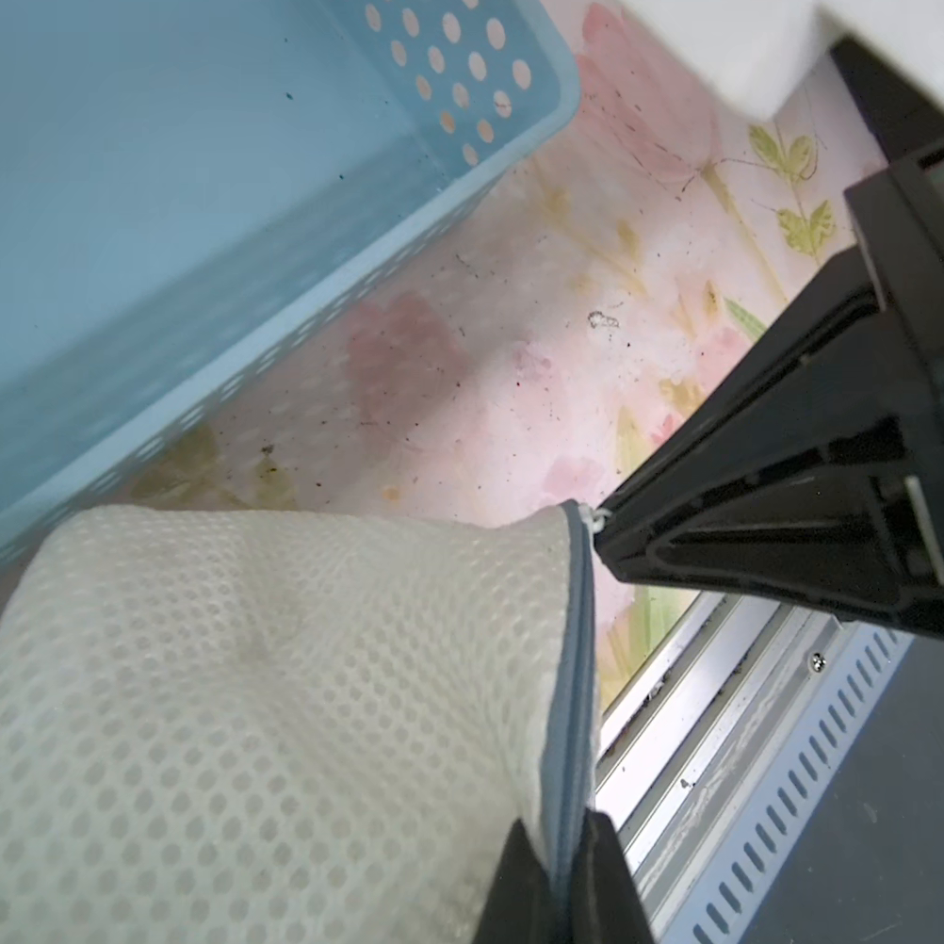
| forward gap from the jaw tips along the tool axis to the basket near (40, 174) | 175 millimetres |
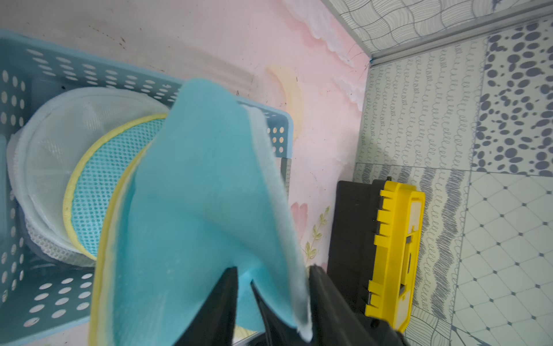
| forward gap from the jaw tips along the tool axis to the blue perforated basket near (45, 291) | 52 millimetres |
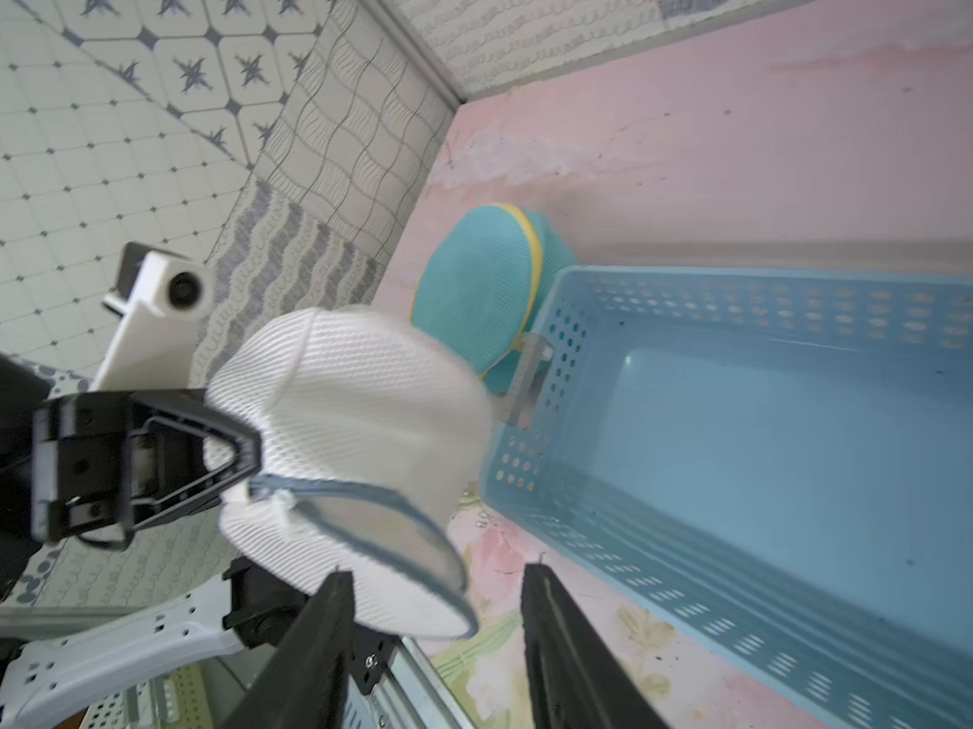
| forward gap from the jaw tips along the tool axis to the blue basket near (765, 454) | 173 millimetres |
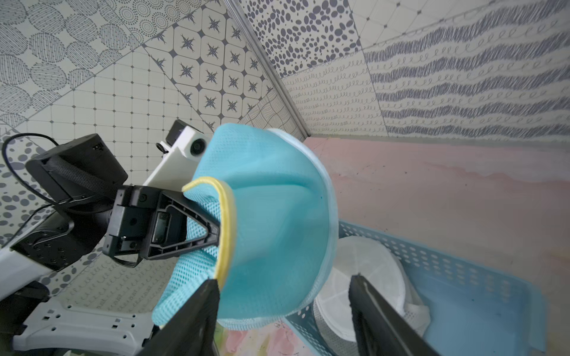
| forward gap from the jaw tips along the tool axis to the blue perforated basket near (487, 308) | 118 millimetres |
